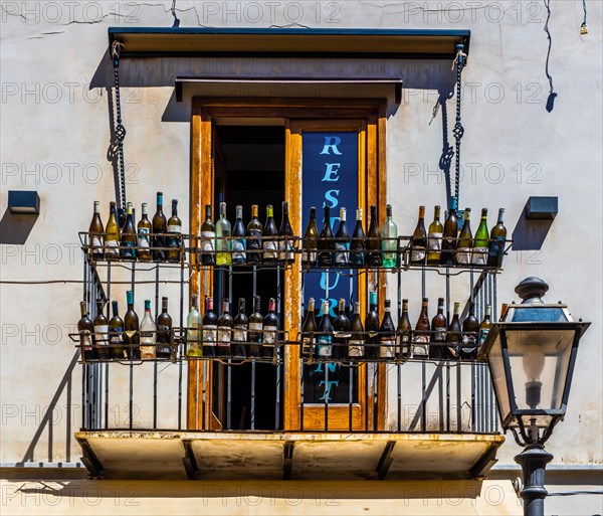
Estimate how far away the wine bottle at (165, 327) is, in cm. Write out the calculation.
Endpoints: (164, 296), (163, 358)
Real size ≈ 38.6 cm
Apparent size = √((164 − 163)² + (358 − 296)²) = 62 px
Focal length ≈ 1620 px
Depth = focal length × real size / apparent size = 1620 × 38.6 / 62 = 1008.6 cm
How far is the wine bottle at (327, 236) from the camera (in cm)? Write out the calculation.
Endpoints: (326, 205), (326, 267)
Real size ≈ 39.0 cm
Apparent size = 267 − 205 = 62 px
Depth = focal length × real size / apparent size = 1620 × 39.0 / 62 = 1019.0 cm
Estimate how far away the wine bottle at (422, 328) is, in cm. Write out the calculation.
Endpoints: (424, 297), (421, 359)
Real size ≈ 38.6 cm
Apparent size = √((424 − 421)² + (359 − 297)²) = 62 px
Depth = focal length × real size / apparent size = 1620 × 38.6 / 62 = 1008.6 cm
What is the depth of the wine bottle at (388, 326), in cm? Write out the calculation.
Endpoints: (388, 299), (387, 359)
Real size ≈ 37.5 cm
Apparent size = √((388 − 387)² + (359 − 299)²) = 60 px
Depth = focal length × real size / apparent size = 1620 × 37.5 / 60 = 1012.5 cm
